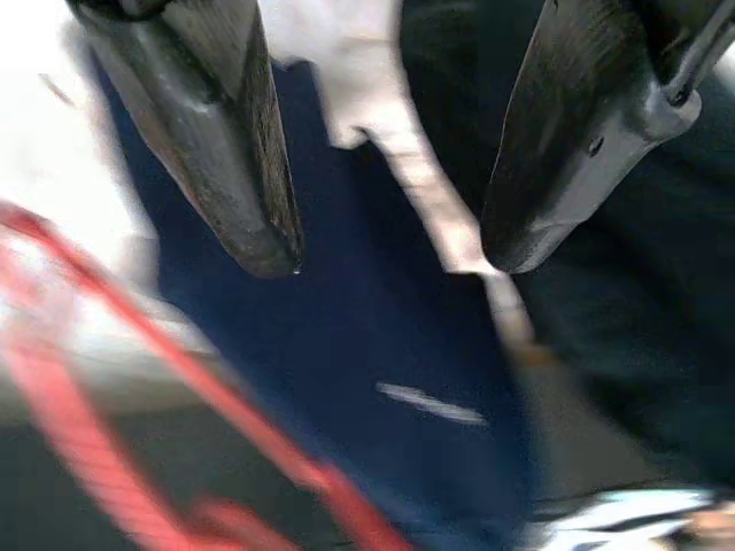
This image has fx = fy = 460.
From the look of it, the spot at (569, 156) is 65mm from the camera.
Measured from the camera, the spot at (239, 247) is 82mm away.
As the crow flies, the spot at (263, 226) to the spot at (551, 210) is 47mm.
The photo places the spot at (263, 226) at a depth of 75mm.
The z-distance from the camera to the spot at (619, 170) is 65mm.
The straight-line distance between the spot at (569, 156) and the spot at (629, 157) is 8mm.
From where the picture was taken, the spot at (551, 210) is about 74mm away.
